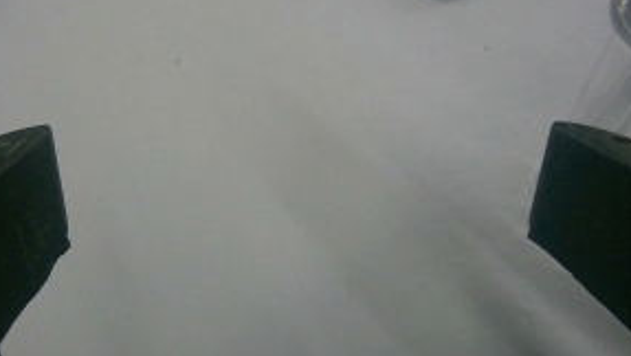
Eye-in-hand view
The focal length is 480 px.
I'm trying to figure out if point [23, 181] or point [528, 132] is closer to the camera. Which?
Point [23, 181].
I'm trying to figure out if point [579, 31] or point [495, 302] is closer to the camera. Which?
Point [495, 302].
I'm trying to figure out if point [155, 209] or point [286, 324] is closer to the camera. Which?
Point [286, 324].
